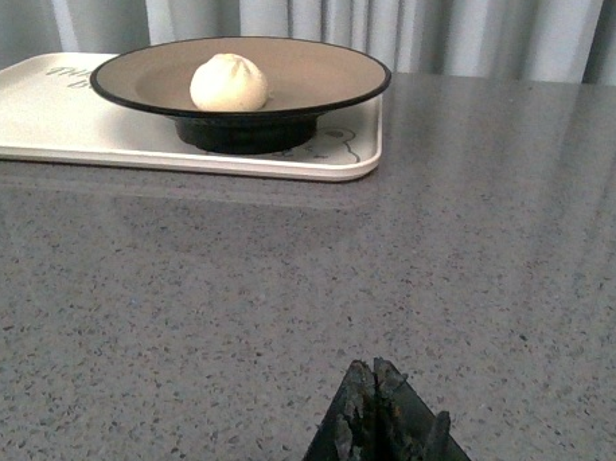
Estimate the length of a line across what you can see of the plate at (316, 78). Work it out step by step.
Physical size ≈ 18.8 cm
Edges: (100, 95), (377, 95)
Size in the image = 377 - 100 = 277 px
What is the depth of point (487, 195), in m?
0.353
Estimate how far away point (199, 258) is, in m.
0.281
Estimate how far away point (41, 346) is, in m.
0.222
